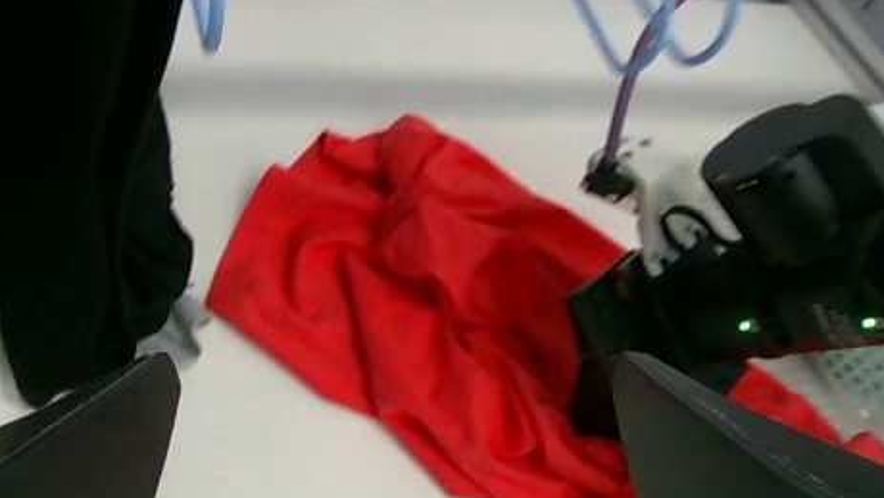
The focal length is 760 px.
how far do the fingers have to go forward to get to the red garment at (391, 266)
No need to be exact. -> Approximately 24 centimeters.
